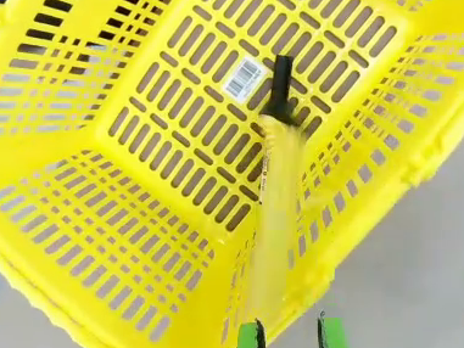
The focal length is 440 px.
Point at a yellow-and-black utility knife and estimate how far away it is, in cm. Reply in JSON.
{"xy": [277, 150], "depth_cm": 33.1}
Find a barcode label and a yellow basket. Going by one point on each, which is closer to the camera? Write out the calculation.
Barcode label: pixel (244, 77), depth ≈ 38.5 cm
Yellow basket: pixel (61, 77), depth ≈ 30.8 cm
Compare the depths: 30.8 < 38.5
Answer: yellow basket
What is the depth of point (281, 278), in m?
0.25
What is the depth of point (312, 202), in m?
0.31
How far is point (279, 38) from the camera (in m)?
0.37
